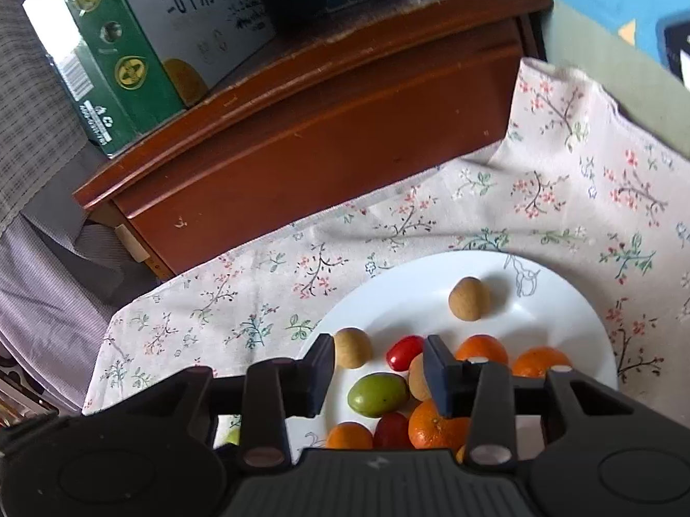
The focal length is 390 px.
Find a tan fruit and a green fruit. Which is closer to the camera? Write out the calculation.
Tan fruit: at (469, 301), depth ≈ 23.3 cm
Green fruit: at (377, 394), depth ≈ 20.6 cm
Depths: 20.6 < 23.3
Closer to the camera: green fruit
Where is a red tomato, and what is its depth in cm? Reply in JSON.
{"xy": [391, 429], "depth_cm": 19.4}
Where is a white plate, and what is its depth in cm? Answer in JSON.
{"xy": [535, 310], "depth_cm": 22.6}
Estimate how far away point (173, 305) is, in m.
0.392
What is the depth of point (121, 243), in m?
0.524
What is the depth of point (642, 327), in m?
0.193
